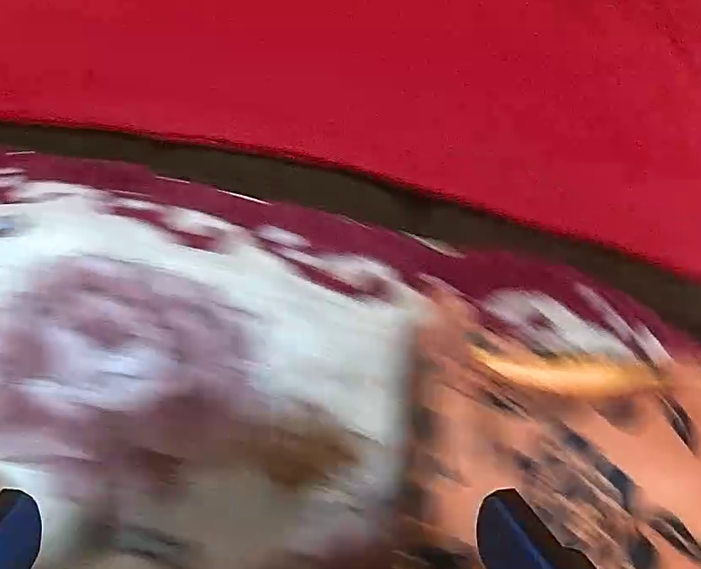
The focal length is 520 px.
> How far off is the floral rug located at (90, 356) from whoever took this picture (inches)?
8.2 in
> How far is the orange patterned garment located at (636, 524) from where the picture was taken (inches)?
6.5 in
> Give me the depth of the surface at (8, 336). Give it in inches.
7.9 in
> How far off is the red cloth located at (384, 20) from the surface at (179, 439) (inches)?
14.1 in
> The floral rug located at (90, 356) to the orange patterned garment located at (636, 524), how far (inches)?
9.6 in
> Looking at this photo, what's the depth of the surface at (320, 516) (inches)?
7.3 in
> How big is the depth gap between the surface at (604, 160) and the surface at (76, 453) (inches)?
8.4 in
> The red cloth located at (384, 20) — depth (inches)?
15.4 in
